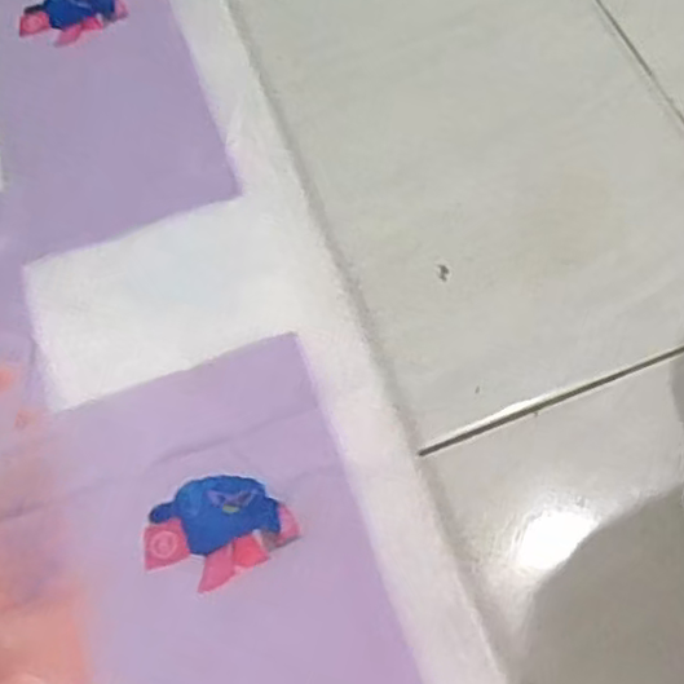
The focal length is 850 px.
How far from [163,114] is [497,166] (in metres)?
0.234

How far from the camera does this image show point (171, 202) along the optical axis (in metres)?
0.565

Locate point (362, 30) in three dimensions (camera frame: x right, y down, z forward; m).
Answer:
(0.016, -0.233, 0.634)

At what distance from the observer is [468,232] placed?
1.783ft

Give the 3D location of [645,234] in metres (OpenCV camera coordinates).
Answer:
(0.195, -0.069, 0.534)

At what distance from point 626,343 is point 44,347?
353 mm

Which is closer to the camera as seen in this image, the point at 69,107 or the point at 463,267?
the point at 463,267

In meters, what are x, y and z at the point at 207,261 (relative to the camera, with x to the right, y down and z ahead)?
(-0.085, -0.051, 0.547)

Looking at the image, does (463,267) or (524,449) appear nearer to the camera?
(524,449)

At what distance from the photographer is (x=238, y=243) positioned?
1.796 feet

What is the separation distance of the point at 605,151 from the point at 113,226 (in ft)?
1.080

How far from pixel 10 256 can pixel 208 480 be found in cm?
20.5

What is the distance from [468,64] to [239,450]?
1.076 feet

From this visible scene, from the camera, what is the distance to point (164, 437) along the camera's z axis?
1.595ft

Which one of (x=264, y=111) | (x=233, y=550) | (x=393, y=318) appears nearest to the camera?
(x=233, y=550)

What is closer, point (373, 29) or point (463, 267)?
point (463, 267)

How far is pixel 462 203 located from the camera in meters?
0.552

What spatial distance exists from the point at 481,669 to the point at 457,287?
22.6cm

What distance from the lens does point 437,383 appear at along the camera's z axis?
503 millimetres

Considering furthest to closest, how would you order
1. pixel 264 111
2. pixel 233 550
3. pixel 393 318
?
pixel 264 111 → pixel 393 318 → pixel 233 550

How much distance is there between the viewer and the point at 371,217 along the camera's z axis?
1.792 feet

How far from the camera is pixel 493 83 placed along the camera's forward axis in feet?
1.959

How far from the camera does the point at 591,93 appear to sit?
0.583 meters
